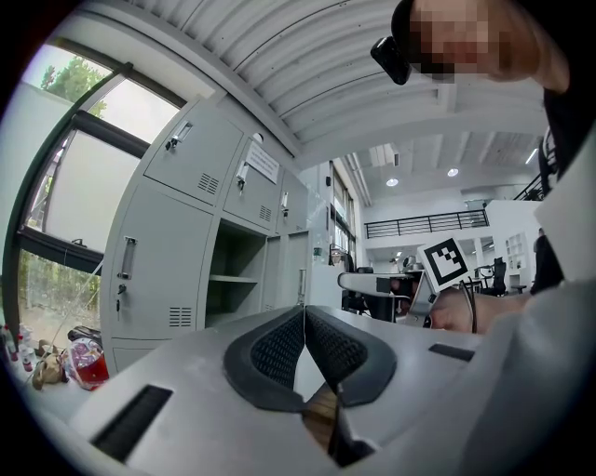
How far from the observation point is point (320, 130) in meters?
1.51

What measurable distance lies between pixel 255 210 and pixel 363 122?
1.68m

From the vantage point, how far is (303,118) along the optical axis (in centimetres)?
138.0

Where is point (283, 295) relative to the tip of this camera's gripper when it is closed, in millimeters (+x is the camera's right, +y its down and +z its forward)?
(-71, 169, 406)

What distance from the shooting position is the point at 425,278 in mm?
142

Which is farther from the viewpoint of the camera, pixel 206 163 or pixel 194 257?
pixel 206 163

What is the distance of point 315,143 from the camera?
5.335 ft

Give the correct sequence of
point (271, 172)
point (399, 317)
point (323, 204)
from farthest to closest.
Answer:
point (323, 204) → point (271, 172) → point (399, 317)

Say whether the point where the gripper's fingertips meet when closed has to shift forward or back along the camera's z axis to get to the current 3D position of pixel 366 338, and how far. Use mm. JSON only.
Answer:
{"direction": "back", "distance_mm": 50}

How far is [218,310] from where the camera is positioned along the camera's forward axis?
0.67 m

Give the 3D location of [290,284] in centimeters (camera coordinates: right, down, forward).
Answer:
(-3.7, 17.6, 51.4)

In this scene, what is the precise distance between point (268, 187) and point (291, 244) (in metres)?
0.34

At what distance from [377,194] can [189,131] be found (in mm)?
7088

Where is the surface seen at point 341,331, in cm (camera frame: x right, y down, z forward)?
(2.4, 5.4, 7.0)

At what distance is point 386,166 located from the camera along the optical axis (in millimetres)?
4658

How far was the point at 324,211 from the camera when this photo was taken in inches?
53.40

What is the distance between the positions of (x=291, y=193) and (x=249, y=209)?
14.41 inches

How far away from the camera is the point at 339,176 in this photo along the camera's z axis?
482.8 centimetres

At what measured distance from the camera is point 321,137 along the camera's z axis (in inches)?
62.56

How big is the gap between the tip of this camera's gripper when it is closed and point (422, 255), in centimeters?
16.5

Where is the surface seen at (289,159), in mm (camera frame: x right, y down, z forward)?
(-138, -1013, 1675)

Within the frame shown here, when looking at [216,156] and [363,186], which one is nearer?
[216,156]

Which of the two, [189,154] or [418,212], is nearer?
[189,154]

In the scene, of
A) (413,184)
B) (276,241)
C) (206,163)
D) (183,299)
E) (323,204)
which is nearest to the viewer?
(183,299)

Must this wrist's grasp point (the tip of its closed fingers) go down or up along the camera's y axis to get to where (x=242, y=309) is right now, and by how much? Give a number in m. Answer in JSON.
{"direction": "down", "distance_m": 0.320}

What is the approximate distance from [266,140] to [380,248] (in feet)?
19.36

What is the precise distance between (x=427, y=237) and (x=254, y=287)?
6.95 meters
